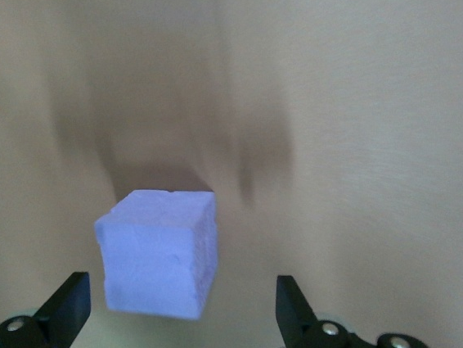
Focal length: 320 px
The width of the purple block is 7.7 cm.
